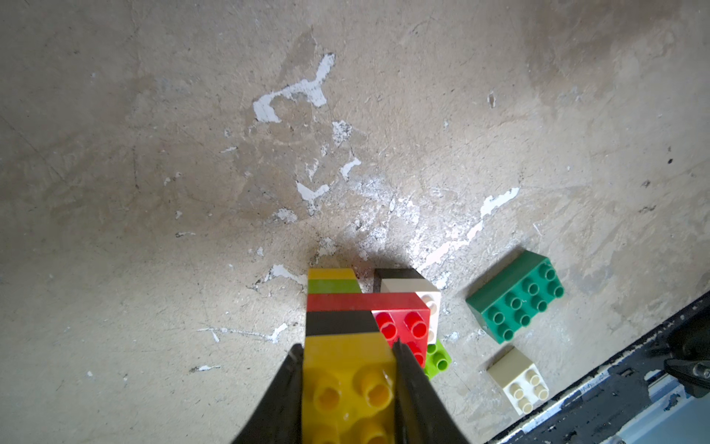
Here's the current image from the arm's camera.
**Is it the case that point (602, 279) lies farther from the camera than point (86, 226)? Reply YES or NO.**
YES

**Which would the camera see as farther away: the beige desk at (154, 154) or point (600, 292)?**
point (600, 292)

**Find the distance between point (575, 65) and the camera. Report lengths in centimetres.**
18.5

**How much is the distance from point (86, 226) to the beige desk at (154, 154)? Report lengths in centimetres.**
5.7

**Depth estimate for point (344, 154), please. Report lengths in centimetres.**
16.7

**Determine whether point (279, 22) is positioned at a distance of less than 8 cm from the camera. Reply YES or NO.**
NO

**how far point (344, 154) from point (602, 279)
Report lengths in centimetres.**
24.8

